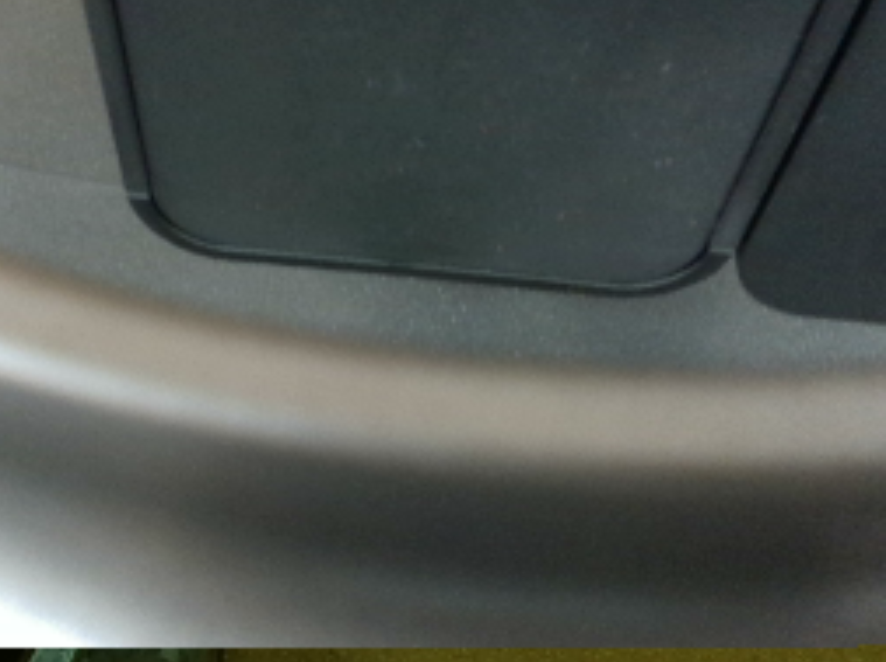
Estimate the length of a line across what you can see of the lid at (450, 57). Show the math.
Real span ≈ 10.8 cm
Edges: (127, 57), (789, 57)
Span in pixels = 789 - 127 = 662 px
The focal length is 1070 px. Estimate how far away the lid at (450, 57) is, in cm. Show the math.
Depth = focal length · real span / span in pixels = 1070 · 10.8 / 662 = 17.5 cm
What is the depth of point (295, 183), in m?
0.206
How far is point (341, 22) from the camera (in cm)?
17.3
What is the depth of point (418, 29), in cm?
17.3
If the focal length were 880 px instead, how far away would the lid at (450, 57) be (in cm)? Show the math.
Depth = focal length · real span / span in pixels = 880 · 10.8 / 662 = 14.4 cm
